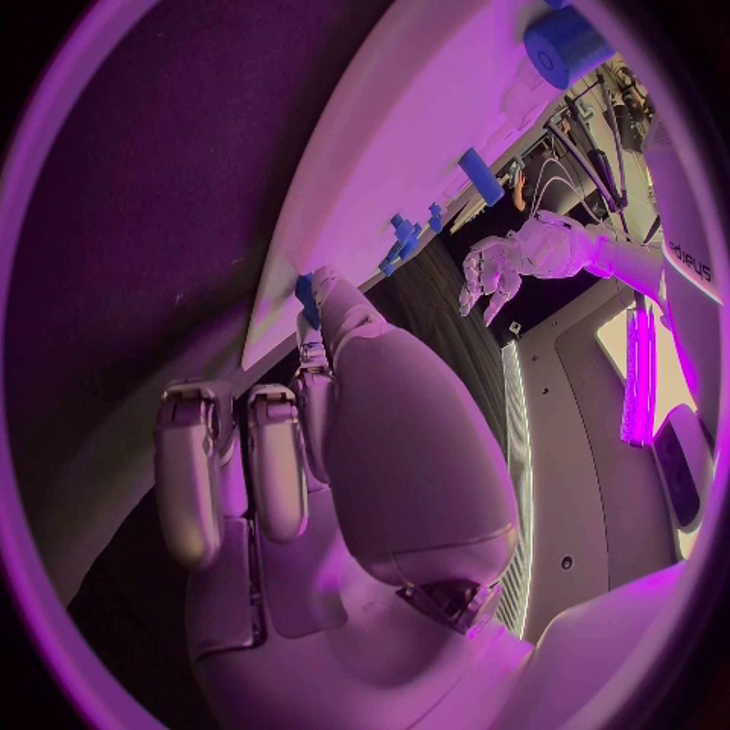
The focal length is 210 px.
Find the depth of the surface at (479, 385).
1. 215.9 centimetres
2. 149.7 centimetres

2.

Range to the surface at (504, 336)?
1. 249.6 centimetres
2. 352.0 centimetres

1.

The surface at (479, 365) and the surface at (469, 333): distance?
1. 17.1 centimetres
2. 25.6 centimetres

2.

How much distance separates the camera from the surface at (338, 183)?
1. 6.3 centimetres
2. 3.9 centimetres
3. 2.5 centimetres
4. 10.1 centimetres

1.

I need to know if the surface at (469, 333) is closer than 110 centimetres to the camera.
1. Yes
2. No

2.

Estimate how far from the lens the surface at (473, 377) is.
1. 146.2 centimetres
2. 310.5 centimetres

1.

